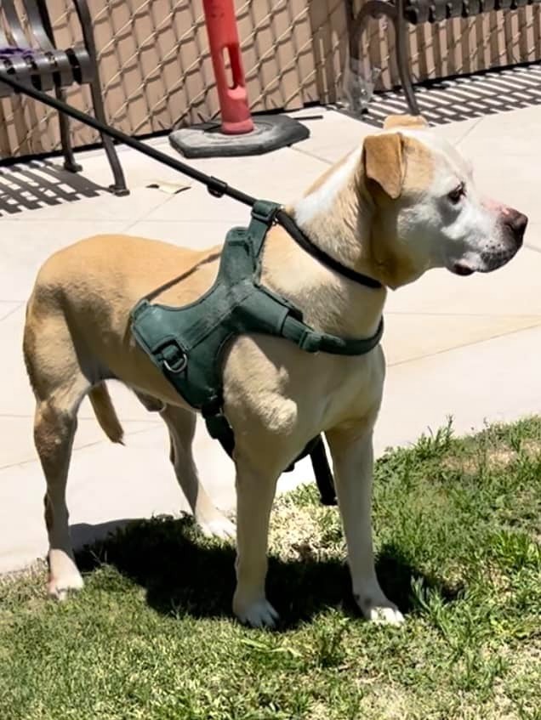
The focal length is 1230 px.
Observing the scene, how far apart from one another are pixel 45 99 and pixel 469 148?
458 cm

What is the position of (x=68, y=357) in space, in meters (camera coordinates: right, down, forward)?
(-0.57, -0.01, 3.49)

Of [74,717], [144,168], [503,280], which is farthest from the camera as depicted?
[144,168]

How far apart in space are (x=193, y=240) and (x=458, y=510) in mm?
2927

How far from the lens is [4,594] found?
3719 millimetres

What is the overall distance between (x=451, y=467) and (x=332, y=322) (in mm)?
1374

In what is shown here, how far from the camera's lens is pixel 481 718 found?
304 cm

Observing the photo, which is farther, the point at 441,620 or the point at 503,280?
the point at 503,280

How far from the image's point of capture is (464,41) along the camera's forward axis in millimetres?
9227

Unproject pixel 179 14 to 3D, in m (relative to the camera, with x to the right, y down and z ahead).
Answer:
(-0.60, -2.29, 8.16)

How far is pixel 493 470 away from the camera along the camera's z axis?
4160mm

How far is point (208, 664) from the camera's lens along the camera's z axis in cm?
326

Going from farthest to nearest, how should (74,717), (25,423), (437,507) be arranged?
(25,423) → (437,507) → (74,717)

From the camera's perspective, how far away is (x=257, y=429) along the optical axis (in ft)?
10.2

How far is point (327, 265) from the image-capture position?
3000 mm

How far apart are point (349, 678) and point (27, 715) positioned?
835 millimetres

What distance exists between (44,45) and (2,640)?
480cm

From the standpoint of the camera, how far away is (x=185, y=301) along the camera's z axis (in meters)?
3.25

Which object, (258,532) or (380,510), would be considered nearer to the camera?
(258,532)

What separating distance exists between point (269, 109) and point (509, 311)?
12.1 ft

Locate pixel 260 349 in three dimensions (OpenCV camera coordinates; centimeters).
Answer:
(-2, -3, 307)

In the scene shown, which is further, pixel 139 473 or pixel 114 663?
pixel 139 473

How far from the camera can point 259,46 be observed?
8461mm
